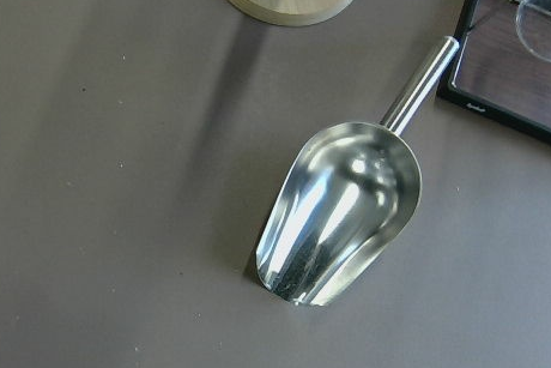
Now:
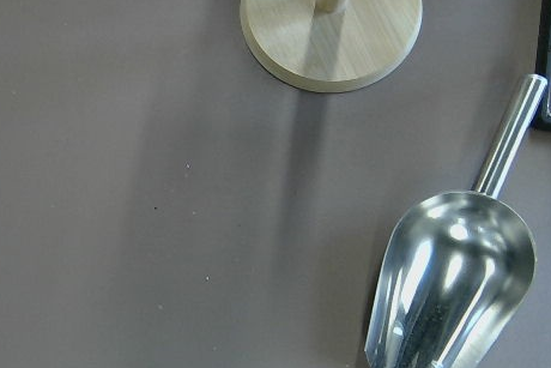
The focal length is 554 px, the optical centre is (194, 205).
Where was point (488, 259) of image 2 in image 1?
[377, 193]
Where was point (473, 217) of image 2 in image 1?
[374, 154]
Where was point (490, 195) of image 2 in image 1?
[393, 132]
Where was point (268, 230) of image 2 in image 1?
[188, 134]
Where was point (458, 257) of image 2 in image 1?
[352, 187]
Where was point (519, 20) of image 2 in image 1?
[446, 3]
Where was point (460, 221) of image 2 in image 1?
[362, 156]
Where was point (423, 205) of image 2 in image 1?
[333, 131]
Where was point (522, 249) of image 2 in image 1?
[410, 187]
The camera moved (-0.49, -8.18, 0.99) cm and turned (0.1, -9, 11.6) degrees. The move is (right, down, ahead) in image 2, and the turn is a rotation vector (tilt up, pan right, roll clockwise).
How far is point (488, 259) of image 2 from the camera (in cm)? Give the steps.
Same point in image 1: (377, 193)
Lens distortion: small
Without the rotation = (377, 193) rotated by (-0.1, 9, -11.6) degrees = (472, 145)
Parallax in y = 145 - 259 = -114 px
Pixels from centre = 145 - 205 = -60 px
Depth = (focal length · move down - pixels from centre · move ahead) / parallax = (554 · (-8.18) - (-60) · 0.99) / (-114) = (-4531.72 - (-59.4)) / (-114) = -4472.32 / (-114) = 39.2 cm
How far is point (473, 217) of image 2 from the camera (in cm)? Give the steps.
Same point in image 1: (374, 154)
Lens distortion: small
Without the rotation = (374, 154) rotated by (-0.1, 9, -11.6) degrees = (460, 105)
Parallax in y = 105 - 217 = -112 px
Pixels from centre = 105 - 205 = -100 px
Depth = (focal length · move down - pixels from centre · move ahead) / parallax = (554 · (-8.18) - (-100) · 0.99) / (-112) = (-4531.72 - (-99)) / (-112) = -4432.72 / (-112) = 39.6 cm
